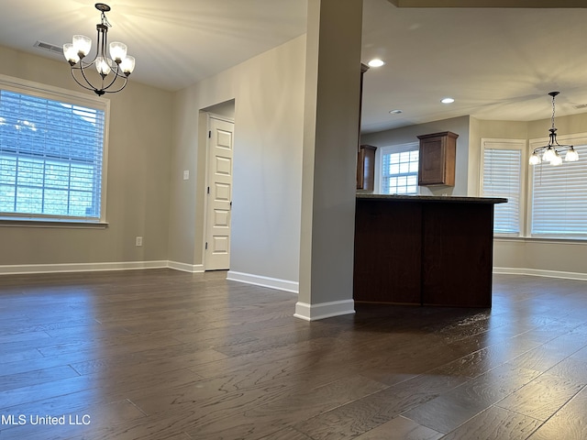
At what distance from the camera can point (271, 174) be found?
4.02 metres

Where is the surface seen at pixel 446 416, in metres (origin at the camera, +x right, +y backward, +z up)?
(0.51, -1.31, -0.65)

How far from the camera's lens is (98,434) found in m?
1.13

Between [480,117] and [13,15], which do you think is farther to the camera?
[480,117]

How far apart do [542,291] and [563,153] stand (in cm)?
274

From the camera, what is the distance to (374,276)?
133 inches

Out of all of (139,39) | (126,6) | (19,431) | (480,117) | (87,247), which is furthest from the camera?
(480,117)

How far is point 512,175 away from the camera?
20.6ft

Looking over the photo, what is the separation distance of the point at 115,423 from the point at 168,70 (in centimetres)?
441

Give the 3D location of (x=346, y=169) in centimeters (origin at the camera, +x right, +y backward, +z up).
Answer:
(38, -282, 36)

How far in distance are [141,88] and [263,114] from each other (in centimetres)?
214

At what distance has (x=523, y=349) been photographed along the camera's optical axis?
6.88 feet

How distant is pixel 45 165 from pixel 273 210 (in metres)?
2.75

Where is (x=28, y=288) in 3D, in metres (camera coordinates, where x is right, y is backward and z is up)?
(-2.33, -3.47, -0.60)

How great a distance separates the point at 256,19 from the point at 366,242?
2.18 meters

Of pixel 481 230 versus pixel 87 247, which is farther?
pixel 87 247

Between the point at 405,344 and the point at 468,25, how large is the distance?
9.21 ft

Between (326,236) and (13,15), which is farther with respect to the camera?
(13,15)

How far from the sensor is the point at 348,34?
111 inches

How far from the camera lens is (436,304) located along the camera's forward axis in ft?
11.0

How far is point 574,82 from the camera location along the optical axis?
4.60 meters

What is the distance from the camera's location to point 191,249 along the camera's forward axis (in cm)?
512

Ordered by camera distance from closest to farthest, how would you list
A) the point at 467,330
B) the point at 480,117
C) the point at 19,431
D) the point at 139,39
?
the point at 19,431
the point at 467,330
the point at 139,39
the point at 480,117
